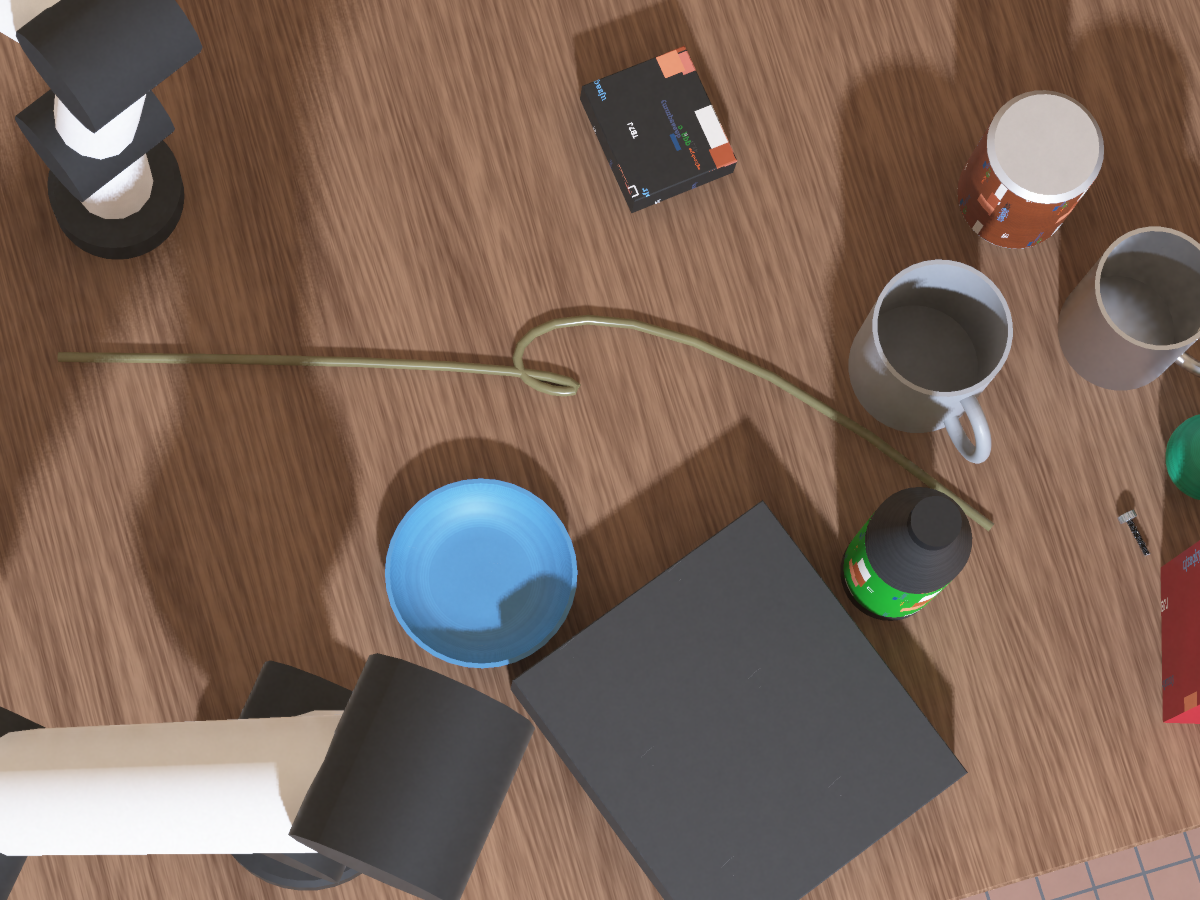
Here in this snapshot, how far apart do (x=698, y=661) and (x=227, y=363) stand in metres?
0.357

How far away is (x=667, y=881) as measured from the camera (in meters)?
1.803

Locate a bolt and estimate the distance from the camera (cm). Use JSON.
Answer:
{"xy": [1134, 530], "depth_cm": 190.7}

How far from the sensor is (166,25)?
4.898 feet

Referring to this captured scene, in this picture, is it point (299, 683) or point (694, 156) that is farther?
point (694, 156)

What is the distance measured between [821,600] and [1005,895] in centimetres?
83.9

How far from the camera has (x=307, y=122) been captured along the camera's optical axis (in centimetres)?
193.7

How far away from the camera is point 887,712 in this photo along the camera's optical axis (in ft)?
6.014

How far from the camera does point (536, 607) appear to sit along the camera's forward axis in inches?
73.72

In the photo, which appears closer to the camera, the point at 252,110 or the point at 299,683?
the point at 299,683

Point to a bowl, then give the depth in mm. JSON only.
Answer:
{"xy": [481, 573], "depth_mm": 1877}

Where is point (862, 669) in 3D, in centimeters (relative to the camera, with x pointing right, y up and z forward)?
(16.2, -13.6, 183.8)

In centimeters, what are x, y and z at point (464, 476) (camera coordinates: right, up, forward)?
(-8.6, -1.7, 189.4)

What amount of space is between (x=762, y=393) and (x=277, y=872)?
43.6 cm

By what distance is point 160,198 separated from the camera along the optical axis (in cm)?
188.4

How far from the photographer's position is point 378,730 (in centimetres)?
146.8

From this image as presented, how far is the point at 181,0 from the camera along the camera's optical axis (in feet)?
6.396

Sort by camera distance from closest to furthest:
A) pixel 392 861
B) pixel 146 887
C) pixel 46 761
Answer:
pixel 392 861
pixel 46 761
pixel 146 887

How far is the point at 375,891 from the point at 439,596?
0.617 feet
